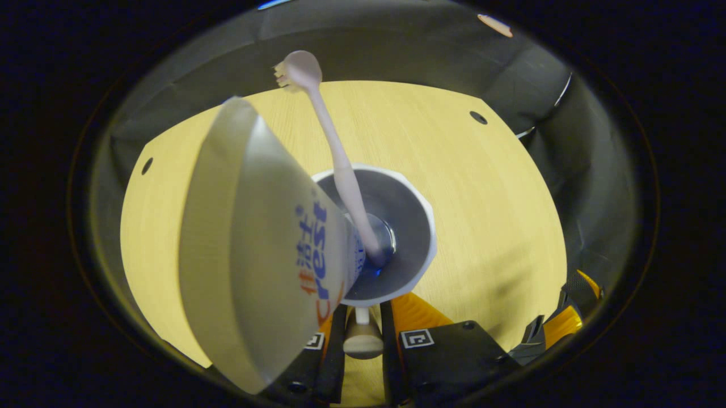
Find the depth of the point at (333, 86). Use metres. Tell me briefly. In this image, the depth of the point at (333, 86) is roughly 0.361 metres.
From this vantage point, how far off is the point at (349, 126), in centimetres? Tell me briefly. Seen from the camera, the point at (349, 126) lies at a depth of 31.9 centimetres.
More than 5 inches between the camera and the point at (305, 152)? Yes.
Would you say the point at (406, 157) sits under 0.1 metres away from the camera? No.
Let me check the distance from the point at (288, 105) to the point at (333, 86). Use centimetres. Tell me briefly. Going straight from the point at (288, 105) to the point at (333, 86) covers 13.2 centimetres.
